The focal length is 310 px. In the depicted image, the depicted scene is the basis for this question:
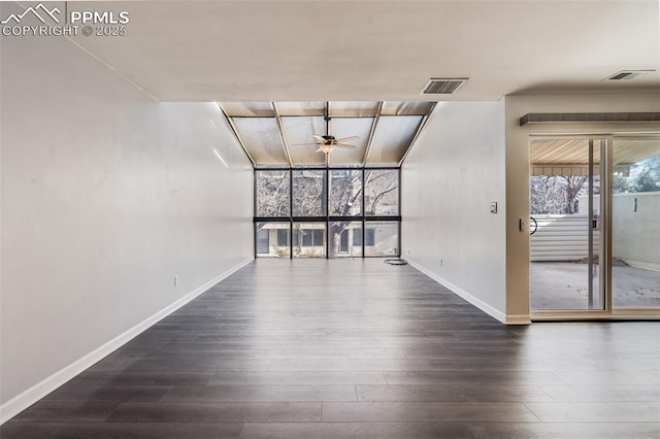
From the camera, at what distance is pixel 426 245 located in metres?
6.57

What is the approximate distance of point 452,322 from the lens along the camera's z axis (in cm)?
352

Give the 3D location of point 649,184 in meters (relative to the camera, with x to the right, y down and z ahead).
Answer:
(3.64, -0.39, 3.54)

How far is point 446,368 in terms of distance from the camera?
2.46m

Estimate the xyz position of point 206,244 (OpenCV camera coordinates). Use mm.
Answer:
(-2082, 427, 5230)

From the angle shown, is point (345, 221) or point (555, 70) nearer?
point (555, 70)

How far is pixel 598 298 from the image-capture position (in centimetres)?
358

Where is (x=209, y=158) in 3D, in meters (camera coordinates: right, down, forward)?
(-2.15, -1.10, 5.54)

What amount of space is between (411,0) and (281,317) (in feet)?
10.7

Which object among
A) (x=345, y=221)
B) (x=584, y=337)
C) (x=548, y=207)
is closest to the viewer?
(x=584, y=337)

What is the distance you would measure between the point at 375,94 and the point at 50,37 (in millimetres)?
2803

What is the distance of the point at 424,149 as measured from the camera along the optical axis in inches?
264

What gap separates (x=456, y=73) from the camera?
294cm

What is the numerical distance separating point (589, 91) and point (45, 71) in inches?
195

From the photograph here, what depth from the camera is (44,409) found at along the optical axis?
196 centimetres

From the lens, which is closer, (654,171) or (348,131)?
(654,171)

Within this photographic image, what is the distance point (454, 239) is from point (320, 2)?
4.06 meters

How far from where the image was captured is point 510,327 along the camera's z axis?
336cm

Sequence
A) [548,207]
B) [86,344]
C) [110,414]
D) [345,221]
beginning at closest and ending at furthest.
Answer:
[110,414]
[86,344]
[548,207]
[345,221]

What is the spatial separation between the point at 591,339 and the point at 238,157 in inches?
279

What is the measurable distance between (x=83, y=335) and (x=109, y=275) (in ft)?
1.69

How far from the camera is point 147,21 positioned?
6.86ft

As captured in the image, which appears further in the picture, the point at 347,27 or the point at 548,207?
the point at 548,207
